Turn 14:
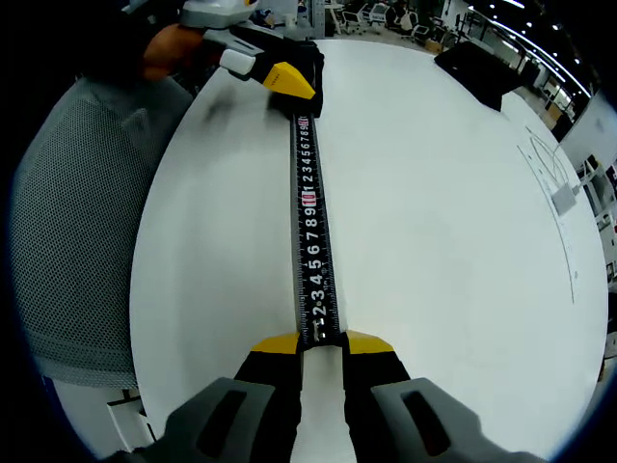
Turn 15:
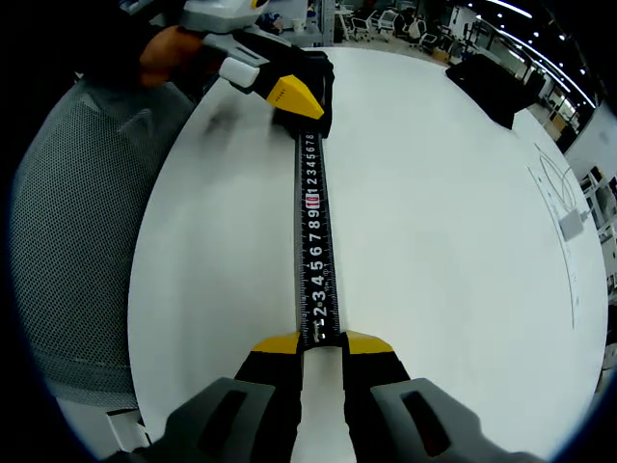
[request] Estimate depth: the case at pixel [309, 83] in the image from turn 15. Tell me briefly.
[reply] Estimated at 14.4 cm.
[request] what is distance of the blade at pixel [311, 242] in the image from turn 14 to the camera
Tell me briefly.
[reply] 13.8 cm from the camera.
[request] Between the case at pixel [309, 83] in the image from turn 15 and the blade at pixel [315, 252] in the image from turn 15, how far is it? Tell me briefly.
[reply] Around 14.6 cm, point to point.
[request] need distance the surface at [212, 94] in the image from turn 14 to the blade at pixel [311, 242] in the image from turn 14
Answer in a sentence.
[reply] It comes to 32.2 cm.
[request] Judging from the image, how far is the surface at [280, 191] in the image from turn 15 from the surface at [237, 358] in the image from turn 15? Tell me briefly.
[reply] Around 13.7 cm, point to point.
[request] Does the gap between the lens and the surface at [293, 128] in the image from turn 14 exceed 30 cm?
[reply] No
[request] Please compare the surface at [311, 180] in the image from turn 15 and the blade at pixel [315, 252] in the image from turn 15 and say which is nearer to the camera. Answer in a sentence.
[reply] That's the blade at pixel [315, 252] in the image from turn 15.
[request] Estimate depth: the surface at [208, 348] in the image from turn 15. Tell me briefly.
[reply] Close to 11.9 cm.
